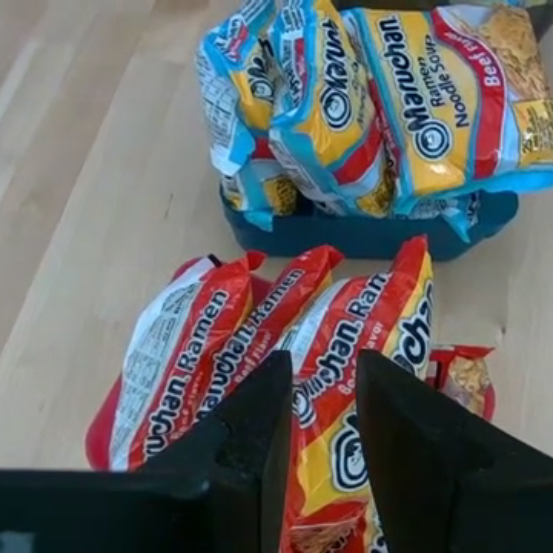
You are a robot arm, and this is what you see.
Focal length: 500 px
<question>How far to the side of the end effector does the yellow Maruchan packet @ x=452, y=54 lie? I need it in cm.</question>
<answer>Right by 9.5 centimeters</answer>
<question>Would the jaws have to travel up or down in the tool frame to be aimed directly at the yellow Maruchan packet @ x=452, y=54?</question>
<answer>Up</answer>
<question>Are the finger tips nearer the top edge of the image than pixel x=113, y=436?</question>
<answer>Yes</answer>
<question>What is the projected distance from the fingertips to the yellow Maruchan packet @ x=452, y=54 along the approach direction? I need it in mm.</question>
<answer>228 millimeters</answer>
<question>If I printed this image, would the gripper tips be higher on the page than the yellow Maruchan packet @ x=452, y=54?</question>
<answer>No</answer>
